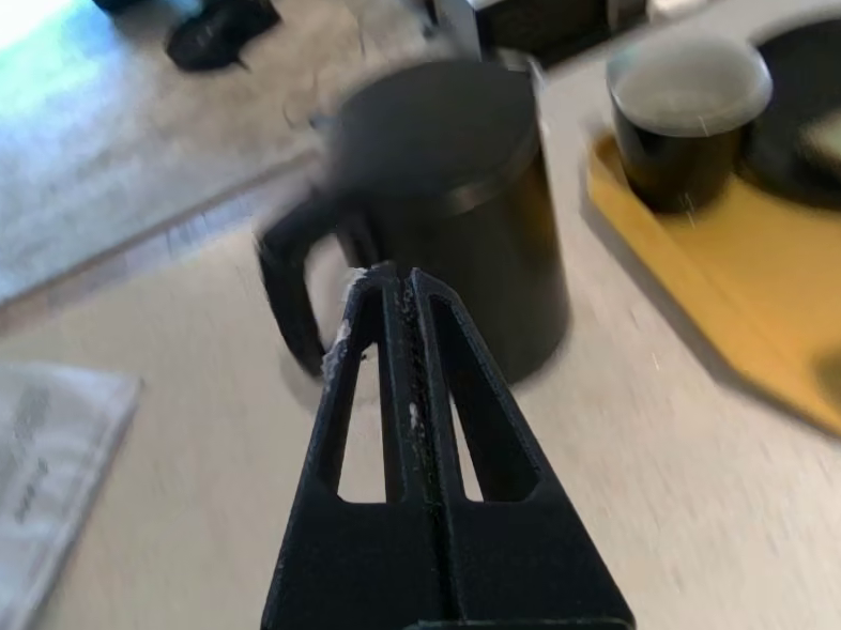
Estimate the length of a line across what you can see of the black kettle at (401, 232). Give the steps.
Actual size ≈ 16.5 cm
Endpoints: (259, 256), (552, 208)
Size in pixels = √((552 - 259)² + (256 - 208)²) = 297 px
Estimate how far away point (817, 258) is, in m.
0.469
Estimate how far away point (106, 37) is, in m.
2.896
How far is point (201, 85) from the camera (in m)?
2.488
